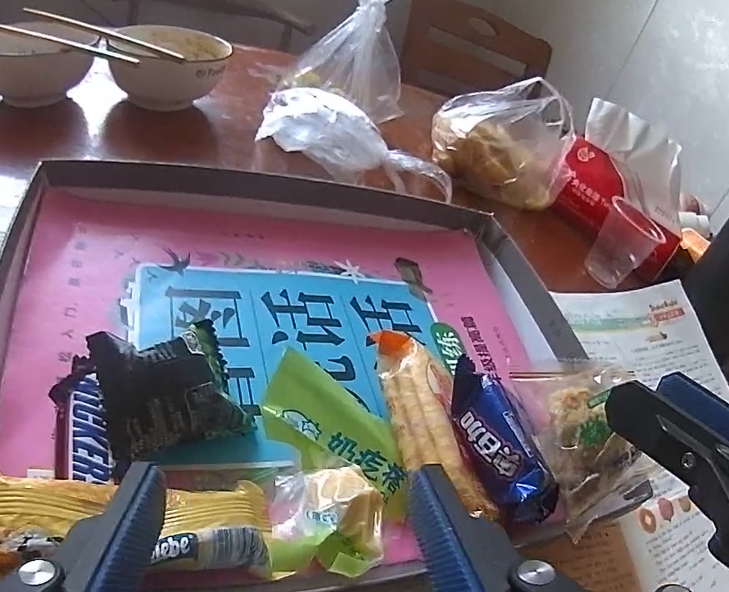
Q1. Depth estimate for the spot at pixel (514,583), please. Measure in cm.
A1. 7.2 centimetres

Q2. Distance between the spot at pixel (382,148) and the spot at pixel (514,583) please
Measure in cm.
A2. 34.1 centimetres

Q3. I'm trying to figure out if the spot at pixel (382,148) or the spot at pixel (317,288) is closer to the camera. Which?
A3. the spot at pixel (317,288)

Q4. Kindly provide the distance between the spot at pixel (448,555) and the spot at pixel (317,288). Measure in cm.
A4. 20.3 centimetres

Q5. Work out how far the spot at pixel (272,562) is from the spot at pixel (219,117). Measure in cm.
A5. 39.1 centimetres

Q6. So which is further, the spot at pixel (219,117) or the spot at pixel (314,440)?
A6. the spot at pixel (219,117)

